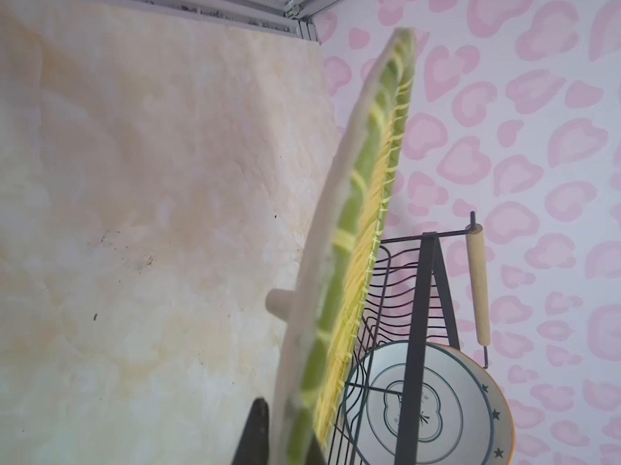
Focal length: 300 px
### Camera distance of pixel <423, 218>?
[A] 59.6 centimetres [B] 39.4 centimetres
A

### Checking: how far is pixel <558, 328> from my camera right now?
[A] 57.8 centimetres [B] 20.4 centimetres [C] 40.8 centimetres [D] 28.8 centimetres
A

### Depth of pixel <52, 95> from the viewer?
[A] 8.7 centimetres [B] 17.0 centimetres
B

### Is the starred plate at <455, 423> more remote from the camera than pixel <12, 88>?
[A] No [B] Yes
B

